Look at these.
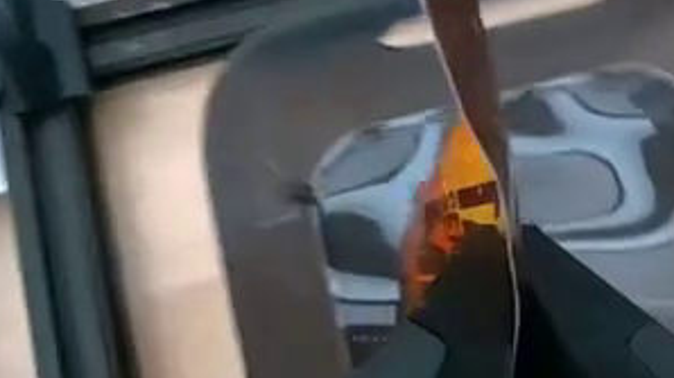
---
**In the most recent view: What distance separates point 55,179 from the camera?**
221 millimeters

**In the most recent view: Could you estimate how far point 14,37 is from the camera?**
208 millimeters

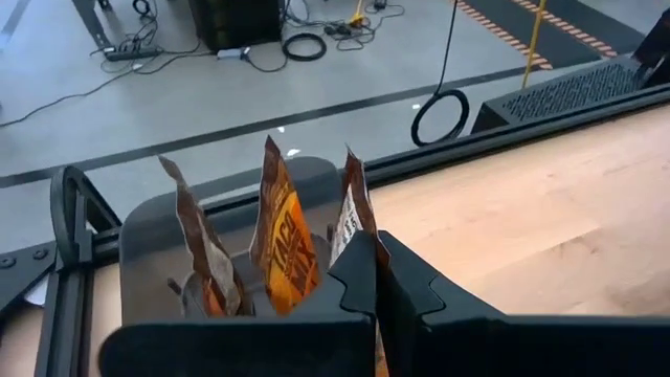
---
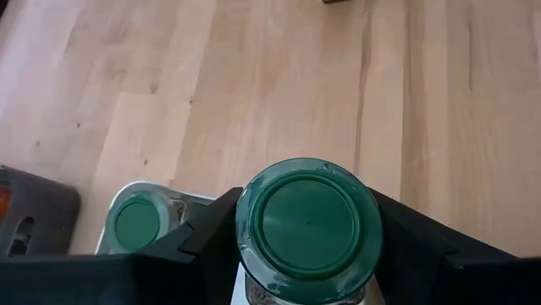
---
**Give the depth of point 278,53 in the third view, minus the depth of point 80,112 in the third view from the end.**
94 millimeters

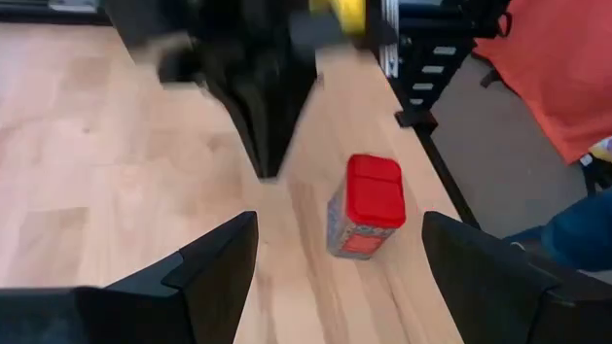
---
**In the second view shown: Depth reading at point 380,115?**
1718 millimeters

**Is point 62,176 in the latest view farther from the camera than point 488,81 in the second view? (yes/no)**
no

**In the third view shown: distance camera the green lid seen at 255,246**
78 millimeters

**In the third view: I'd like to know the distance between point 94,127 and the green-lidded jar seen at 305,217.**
328 millimeters

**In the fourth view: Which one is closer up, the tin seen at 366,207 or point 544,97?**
the tin seen at 366,207

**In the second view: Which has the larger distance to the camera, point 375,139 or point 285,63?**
point 285,63

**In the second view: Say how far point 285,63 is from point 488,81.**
1194 millimeters

